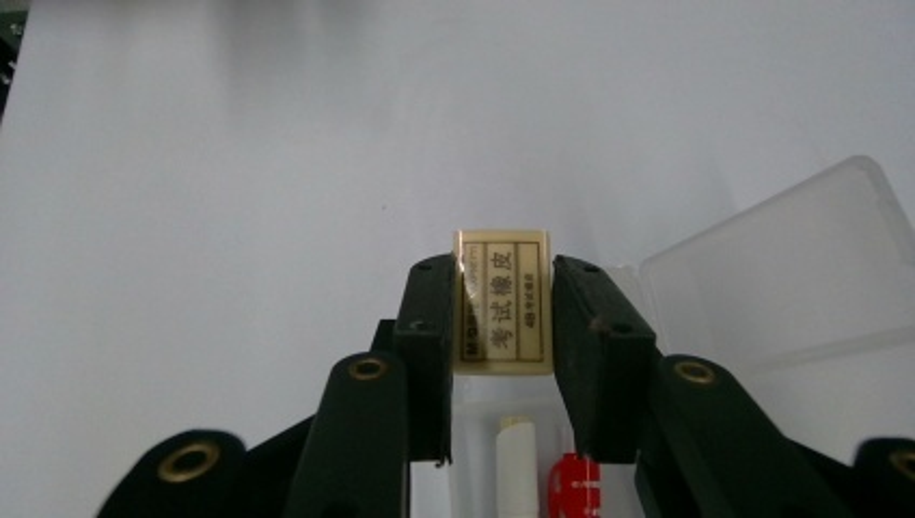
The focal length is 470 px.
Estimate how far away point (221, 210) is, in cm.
19.4
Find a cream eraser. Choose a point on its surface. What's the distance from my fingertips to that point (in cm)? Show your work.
Where the fingertips would meet: at (494, 286), depth ≈ 11.2 cm
Cream eraser: at (503, 311), depth ≈ 9.6 cm
Ahead = object depth - fingertip depth = 9.6 - 11.2 = -1.6 cm
Right of the fingertips ≈ 0.1 cm
Down from the fingertips ≈ 0.4 cm
Distance = √(ahead² + right² + down²) = √((-1.6)² + 0.1² + 0.4²) = 1.7 cm
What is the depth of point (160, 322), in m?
0.17
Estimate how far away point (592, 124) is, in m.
0.22
